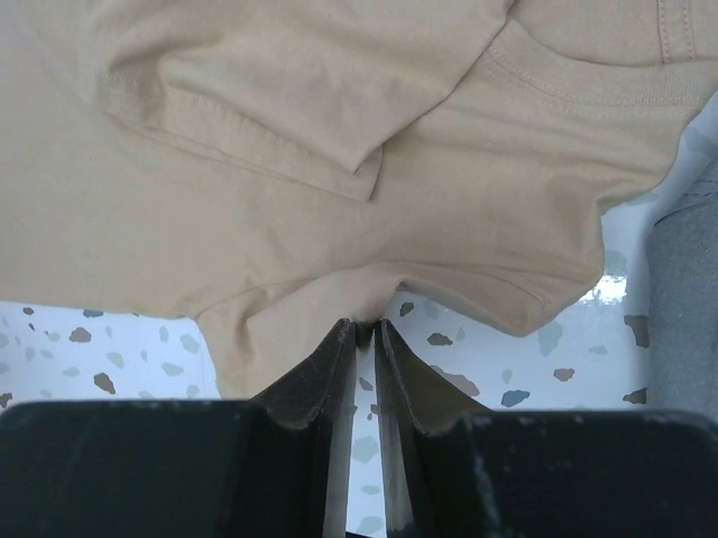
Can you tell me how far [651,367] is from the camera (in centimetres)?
20.7

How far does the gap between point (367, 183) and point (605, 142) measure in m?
0.110

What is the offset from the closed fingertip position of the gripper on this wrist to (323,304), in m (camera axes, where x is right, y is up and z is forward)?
(-0.021, 0.003, 0.079)

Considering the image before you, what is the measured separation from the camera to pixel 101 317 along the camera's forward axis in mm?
305

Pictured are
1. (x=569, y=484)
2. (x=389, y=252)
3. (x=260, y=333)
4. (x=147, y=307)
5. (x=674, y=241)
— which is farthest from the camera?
(x=147, y=307)

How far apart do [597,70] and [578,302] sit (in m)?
0.106

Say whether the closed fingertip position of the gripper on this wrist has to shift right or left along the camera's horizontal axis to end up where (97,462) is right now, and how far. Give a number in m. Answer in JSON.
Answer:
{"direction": "left", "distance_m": 0.018}

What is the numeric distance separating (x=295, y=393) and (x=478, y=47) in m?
0.177

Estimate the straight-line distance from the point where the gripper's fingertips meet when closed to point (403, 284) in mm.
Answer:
68

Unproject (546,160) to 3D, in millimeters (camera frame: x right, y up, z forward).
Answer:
(82, 53, 202)

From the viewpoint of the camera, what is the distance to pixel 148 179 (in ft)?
0.869

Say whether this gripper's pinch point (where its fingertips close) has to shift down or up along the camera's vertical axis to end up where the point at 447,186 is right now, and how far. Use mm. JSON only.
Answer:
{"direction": "up", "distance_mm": 62}

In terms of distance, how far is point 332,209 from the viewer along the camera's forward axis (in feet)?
0.783

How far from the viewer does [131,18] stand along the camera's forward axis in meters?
0.231

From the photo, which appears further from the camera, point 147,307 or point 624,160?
point 147,307

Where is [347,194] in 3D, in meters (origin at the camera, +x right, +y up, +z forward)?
(-0.011, 0.043, 0.233)

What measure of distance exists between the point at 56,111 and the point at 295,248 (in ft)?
0.576

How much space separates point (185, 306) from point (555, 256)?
220mm

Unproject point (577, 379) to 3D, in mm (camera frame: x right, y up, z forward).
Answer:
(109, -54, 229)

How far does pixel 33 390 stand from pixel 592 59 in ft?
1.421

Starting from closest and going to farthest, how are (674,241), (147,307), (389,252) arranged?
(674,241), (389,252), (147,307)

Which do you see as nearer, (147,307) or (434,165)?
(434,165)

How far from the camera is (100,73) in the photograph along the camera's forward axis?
235mm

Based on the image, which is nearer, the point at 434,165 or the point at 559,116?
the point at 559,116

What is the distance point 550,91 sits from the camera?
0.632 feet

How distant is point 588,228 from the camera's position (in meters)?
0.198

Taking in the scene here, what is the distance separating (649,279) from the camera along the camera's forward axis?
0.208 metres
